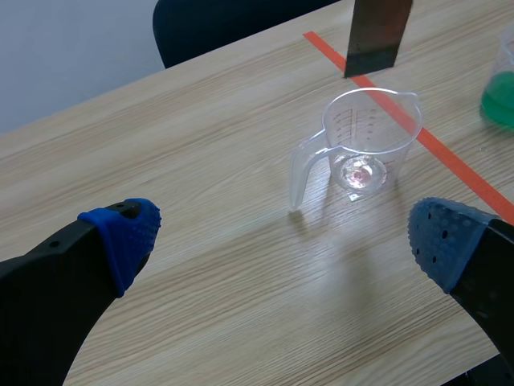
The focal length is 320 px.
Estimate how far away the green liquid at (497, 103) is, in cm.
36.7
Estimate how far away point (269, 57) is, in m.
0.542
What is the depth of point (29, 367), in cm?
6.4
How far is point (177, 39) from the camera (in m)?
0.621
